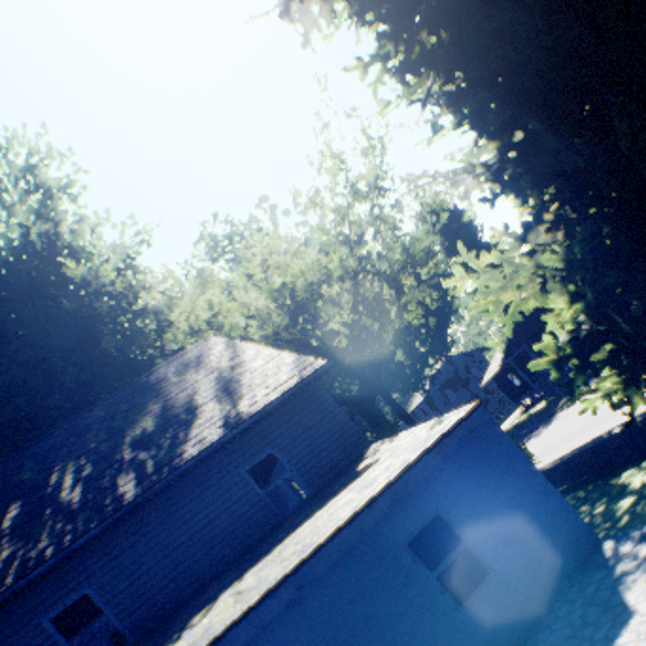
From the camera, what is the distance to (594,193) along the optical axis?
8.55 meters

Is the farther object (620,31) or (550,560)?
(550,560)

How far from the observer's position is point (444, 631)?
9.00 m

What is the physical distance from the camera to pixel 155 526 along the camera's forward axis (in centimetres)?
1382

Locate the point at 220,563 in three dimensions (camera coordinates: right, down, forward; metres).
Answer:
(-2.32, 5.56, 13.63)

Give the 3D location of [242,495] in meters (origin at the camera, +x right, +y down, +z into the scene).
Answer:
(-1.88, 4.22, 14.50)

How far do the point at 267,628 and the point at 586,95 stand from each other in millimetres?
9107

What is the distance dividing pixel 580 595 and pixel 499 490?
2389mm

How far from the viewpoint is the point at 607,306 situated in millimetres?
7512

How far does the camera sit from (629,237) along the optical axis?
25.7 feet

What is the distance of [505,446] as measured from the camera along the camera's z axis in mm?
10912

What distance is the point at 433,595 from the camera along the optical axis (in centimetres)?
927

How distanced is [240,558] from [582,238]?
10.0 m

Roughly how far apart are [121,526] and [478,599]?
825 cm

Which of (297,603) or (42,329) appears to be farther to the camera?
(42,329)

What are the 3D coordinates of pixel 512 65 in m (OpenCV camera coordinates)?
(2.50, -3.24, 8.18)

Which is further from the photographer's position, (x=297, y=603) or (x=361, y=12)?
(x=361, y=12)

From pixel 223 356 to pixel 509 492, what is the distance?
37.9 ft

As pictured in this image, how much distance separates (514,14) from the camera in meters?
7.98

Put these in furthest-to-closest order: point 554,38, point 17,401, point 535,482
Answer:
point 17,401 > point 535,482 > point 554,38

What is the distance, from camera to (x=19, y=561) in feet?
43.4

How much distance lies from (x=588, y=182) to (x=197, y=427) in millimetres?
10859

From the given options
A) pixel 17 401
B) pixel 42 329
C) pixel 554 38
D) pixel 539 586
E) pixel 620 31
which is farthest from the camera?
pixel 42 329
